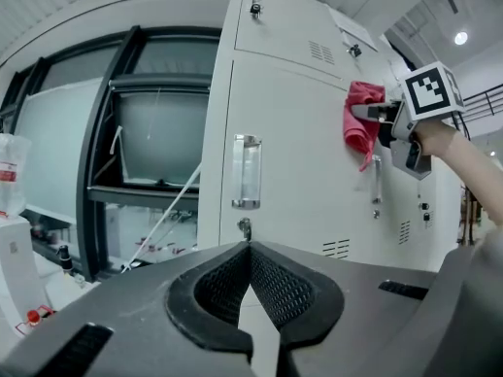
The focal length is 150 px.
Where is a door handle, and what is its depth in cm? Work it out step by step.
Location: (245, 171)
Edges: (245, 209), (247, 135)
Apparent size = √((247 − 245)² + (209 − 135)²) = 74 px
Physical size ≈ 10.8 cm
Distance = focal length × physical size ÷ apparent size = 150 × 10.8 ÷ 74 = 21.9 cm
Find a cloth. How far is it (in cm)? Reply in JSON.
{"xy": [359, 121], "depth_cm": 23.1}
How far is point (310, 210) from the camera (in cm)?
22.1
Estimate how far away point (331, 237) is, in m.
0.224
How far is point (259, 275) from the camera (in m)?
0.089
